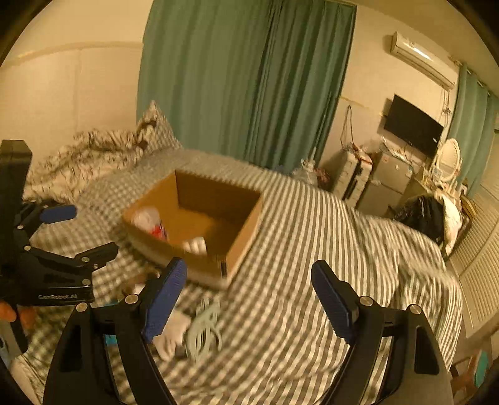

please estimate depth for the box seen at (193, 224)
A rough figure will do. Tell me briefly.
About 0.45 metres.
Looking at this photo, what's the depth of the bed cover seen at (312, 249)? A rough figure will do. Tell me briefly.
Roughly 0.43 metres from the viewpoint.
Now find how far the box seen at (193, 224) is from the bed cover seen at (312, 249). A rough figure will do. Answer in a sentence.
They're about 0.29 metres apart.
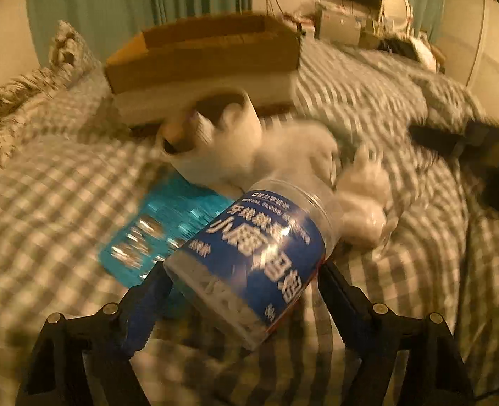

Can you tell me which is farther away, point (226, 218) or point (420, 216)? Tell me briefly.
Farther: point (420, 216)
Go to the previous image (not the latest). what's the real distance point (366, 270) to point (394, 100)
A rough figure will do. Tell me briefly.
Around 2.00 metres.
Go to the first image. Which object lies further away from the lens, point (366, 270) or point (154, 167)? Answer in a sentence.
Point (154, 167) is further.
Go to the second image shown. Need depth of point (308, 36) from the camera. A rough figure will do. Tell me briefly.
Approximately 1.35 metres.
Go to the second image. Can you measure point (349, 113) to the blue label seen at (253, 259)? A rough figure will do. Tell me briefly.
Just about 0.26 metres.
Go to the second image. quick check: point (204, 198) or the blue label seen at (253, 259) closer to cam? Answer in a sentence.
Pretty sure it's the blue label seen at (253, 259).
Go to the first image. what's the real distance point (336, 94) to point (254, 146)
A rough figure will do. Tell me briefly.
roughly 1.19 metres
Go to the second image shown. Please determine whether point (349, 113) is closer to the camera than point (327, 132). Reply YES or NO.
NO
